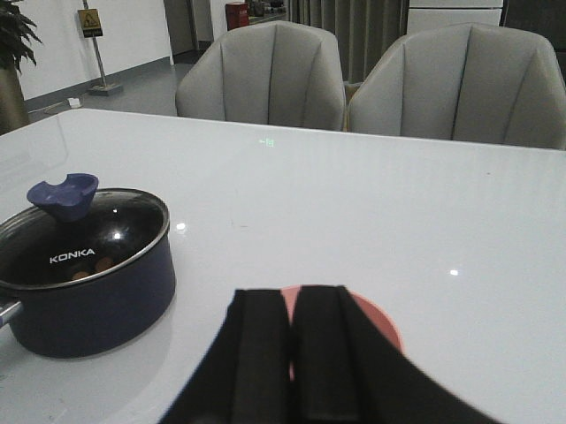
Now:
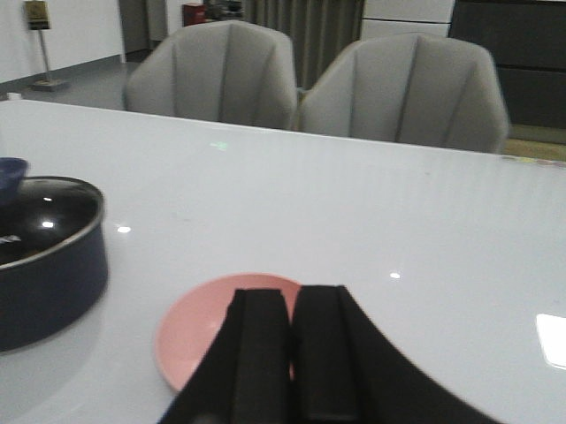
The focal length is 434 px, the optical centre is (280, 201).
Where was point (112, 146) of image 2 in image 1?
[168, 152]
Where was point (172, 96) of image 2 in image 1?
[222, 100]
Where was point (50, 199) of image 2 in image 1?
[118, 211]
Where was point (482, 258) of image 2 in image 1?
[548, 264]
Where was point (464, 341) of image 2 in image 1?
[531, 354]
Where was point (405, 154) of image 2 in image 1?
[461, 152]
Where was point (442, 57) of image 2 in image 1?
[498, 48]
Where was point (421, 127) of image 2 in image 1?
[476, 122]
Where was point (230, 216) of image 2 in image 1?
[283, 222]
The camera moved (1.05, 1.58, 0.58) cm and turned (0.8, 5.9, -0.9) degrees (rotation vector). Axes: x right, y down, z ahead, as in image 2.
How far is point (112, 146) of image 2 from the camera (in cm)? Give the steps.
Same point in image 1: (168, 152)
Lens distortion: small
Without the rotation = (168, 152) rotated by (-0.8, -5.9, 0.9) degrees = (120, 154)
Disparity in x = 120 - 112 = 8 px, too small to triangulate
Depth by eye: about 81.5 cm
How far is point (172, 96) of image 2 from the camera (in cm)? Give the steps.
Same point in image 1: (222, 100)
Lens distortion: small
Without the rotation = (222, 100) rotated by (-0.8, -5.9, 0.9) degrees = (178, 103)
Disparity in y = 103 - 96 = 7 px, too small to triangulate
Depth by eye: about 124.1 cm
